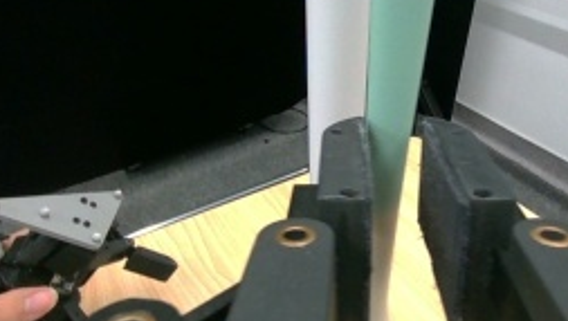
1. Checking: how far is the surface at (510, 113) from my camera right now? Tell me briefly.
It's about 167 centimeters away.
2. Determine whether the surface at (250, 93) or the surface at (270, 281) is closer to the camera. Tell me briefly.
Pretty sure it's the surface at (270, 281).
3. Please verify whether the lens is less than 80 centimeters from the surface at (99, 120). (yes/no)
no
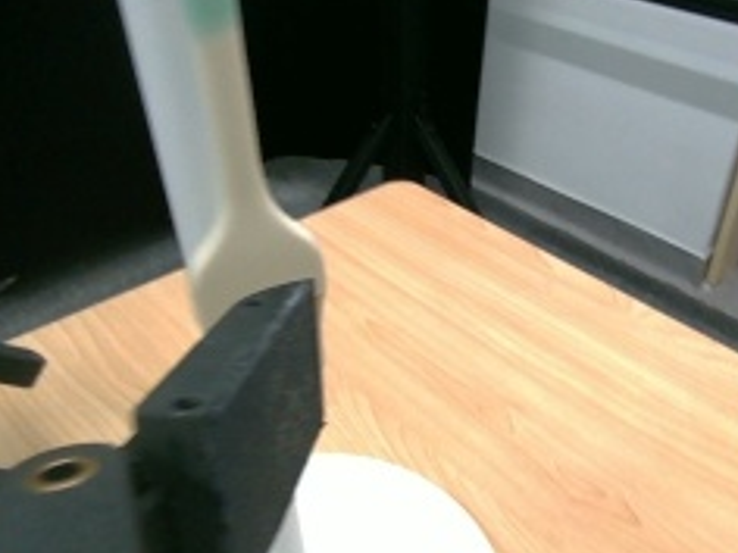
4. Checking: how far is the surface at (623, 470) from my camera right now? Tell me briefly.
It's about 41 centimeters away.
5. Determine whether the surface at (670, 214) or the surface at (505, 82) is closer to the camera. Tell me briefly.
Pretty sure it's the surface at (670, 214).
6. Please verify whether the lens is less than 300 centimeters from the surface at (501, 64). (yes/no)
yes
